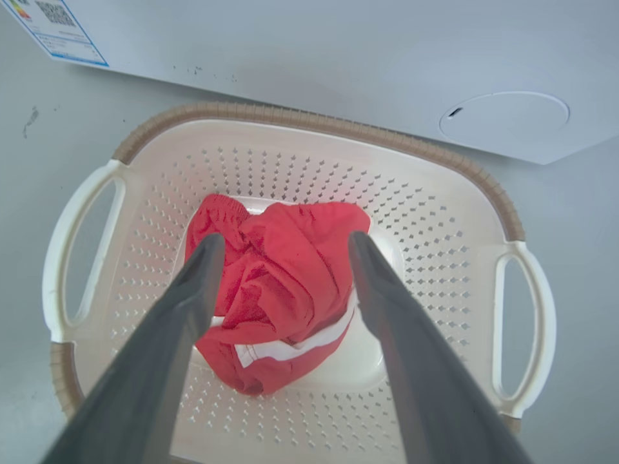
Please estimate how far the basket seen at x=333, y=138 lies from the crumpled red garment seen at x=276, y=283.
=> I'd say 12.7 cm.
Compute the depth of the basket seen at x=333, y=138 in camera coordinates.
=> Roughly 23.6 cm from the viewpoint.
distance camera the crumpled red garment seen at x=276, y=283
=> Roughly 27.1 cm from the viewpoint.
